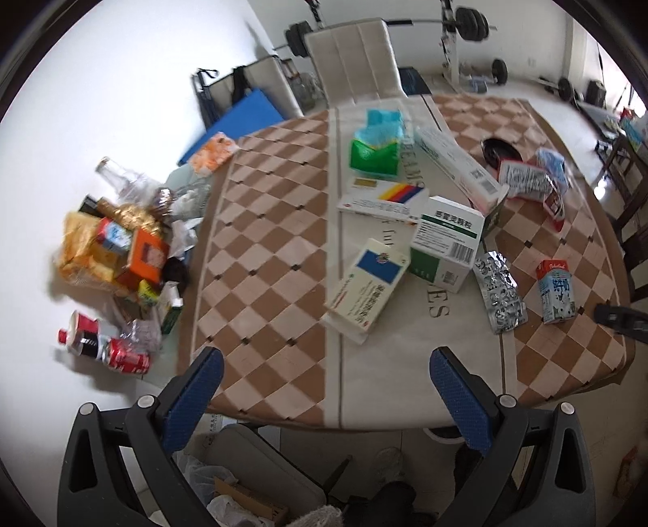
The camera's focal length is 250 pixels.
Prompt: Assess if the green-and-white box located at (x=446, y=239) is at a larger distance from the camera than the surface at (x=468, y=276). Reply YES or NO.
Response: NO

Prompt: Is the distance from the camera to the silver foil pack located at (x=500, y=292) smaller than the distance from the camera to the white chair located at (x=357, y=61)? Reply YES or NO.
Response: YES

Prompt: Quick one: how much further out is the surface at (x=408, y=447) than the checkered table located at (x=276, y=251)?
Response: about 36.1 cm

Prompt: Could you figure out which of the surface at (x=512, y=352) and the green tissue pack located at (x=375, y=152) is farther away?
Response: the green tissue pack located at (x=375, y=152)

Prompt: I need to know: is the surface at (x=206, y=155) nearer the camera than the surface at (x=367, y=207) is? Reply YES or NO.
Response: NO

Prompt: Which of these is closer to the viewer: the surface at (x=215, y=207) or the surface at (x=371, y=171)?
Response: the surface at (x=371, y=171)

Prompt: From the green tissue pack located at (x=375, y=152), how far is the surface at (x=367, y=207)?
Response: about 10.3 cm

